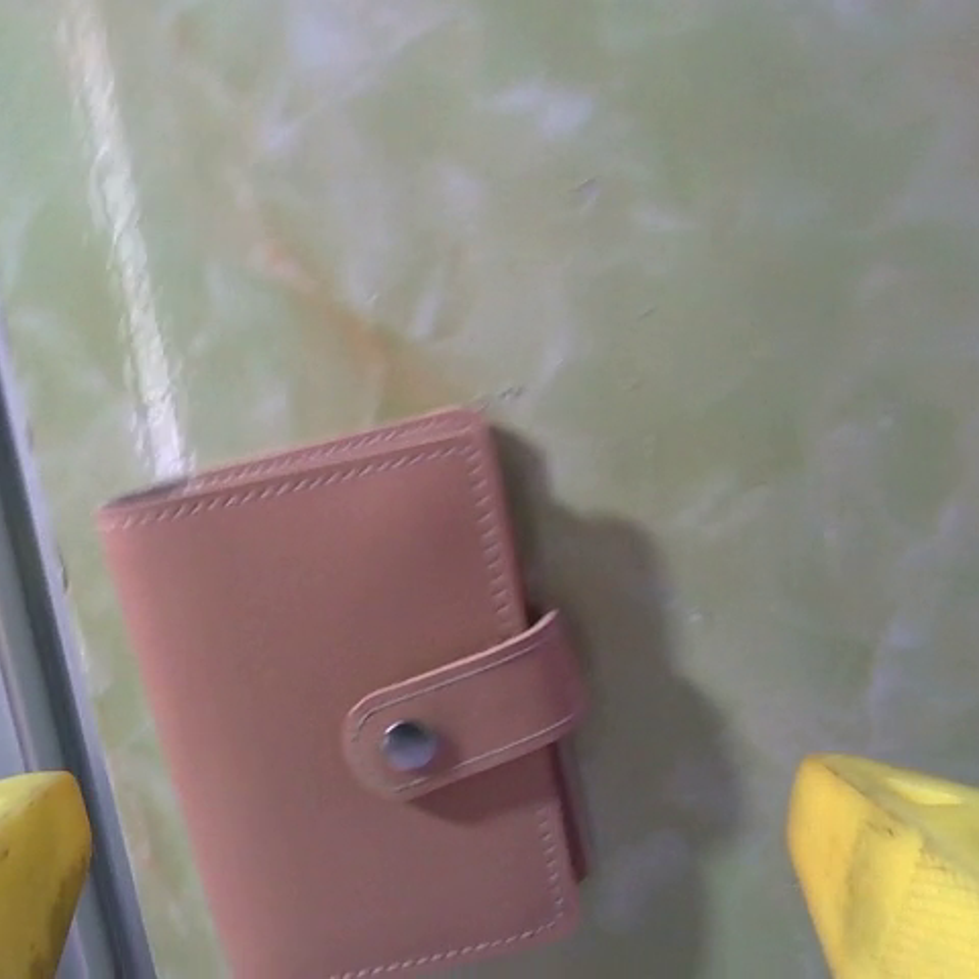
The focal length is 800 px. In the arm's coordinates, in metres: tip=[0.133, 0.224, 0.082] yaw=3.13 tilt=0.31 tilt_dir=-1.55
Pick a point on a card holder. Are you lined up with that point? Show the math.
Card holder: pixel (345, 714)
Spot straight below the gripper: (437, 658)
Offset right in the picture ≈ -0.017 m
Offset up in the picture ≈ -0.012 m
Picture right, in the arm's axes = (cos(yaw), sin(yaw)) = (cos(3.13), sin(3.13)) = (-1.000, 0.012)
Picture up, in the arm's axes = (-sin(yaw), cos(yaw)) = (-0.012, -1.000)
Move = offset right × picture right + offset up × picture up = -0.017 × (-1.000, 0.012) + (-0.012) × (-0.012, -1.000) = (0.017, 0.012) m
New position = tip + move = (0.133, 0.224) + (0.017, 0.012) = (0.150, 0.236) m
Length of the move = √(0.017² + 0.012²) = 0.021 m
Lined up (within 0.02 m)? 0.021 ≥ 0.02, so no
